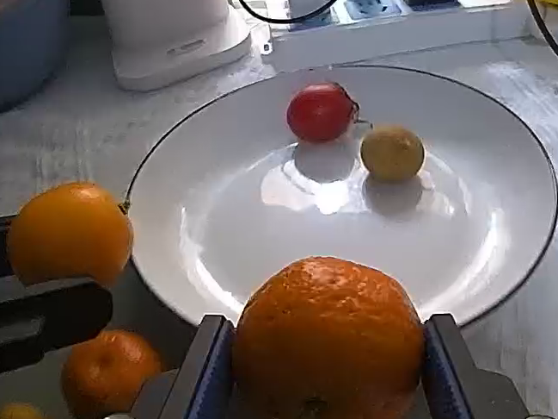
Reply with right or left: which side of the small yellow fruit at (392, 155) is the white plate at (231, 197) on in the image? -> left
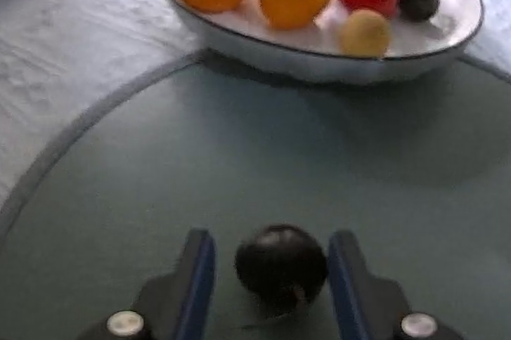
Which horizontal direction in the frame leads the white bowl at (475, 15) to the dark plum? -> left
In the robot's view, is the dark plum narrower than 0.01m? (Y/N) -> N
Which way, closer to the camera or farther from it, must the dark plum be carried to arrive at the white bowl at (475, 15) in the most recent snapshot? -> farther
